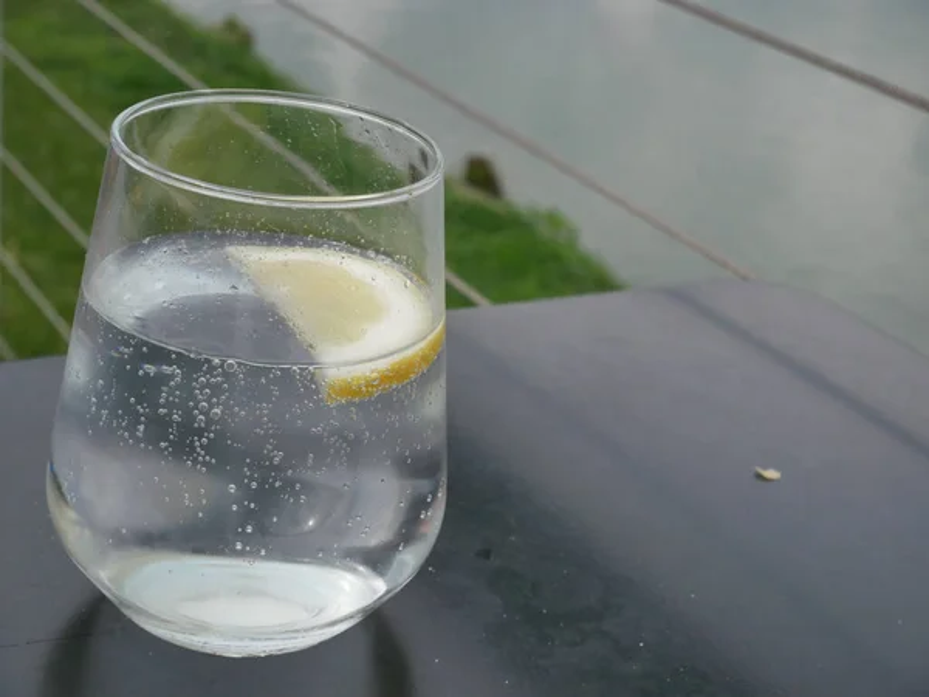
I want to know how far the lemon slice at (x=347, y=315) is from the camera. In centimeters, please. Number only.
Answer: 43.3
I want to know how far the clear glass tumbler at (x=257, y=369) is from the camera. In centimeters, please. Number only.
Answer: 41.8
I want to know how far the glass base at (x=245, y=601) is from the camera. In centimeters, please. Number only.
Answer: 42.6
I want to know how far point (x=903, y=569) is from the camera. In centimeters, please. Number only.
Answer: 52.1
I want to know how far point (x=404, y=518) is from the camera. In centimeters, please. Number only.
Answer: 44.3
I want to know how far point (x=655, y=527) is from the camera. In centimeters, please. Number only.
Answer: 52.8
